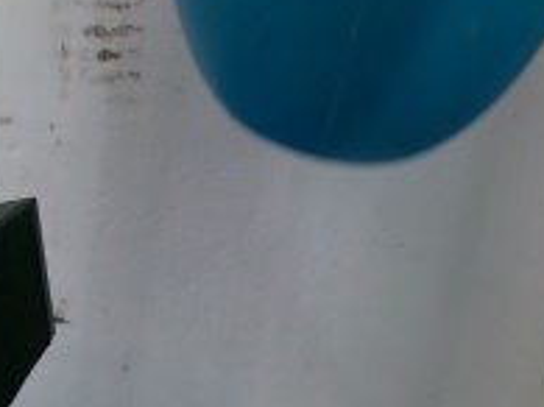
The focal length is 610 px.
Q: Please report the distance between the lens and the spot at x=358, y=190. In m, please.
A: 0.298
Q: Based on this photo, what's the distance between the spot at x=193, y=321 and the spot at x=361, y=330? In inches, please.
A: 3.4
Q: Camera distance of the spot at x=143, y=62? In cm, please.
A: 29.4
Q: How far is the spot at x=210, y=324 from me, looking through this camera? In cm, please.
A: 31.0
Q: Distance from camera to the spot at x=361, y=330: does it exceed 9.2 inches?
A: yes
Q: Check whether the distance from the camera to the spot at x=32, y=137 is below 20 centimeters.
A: no
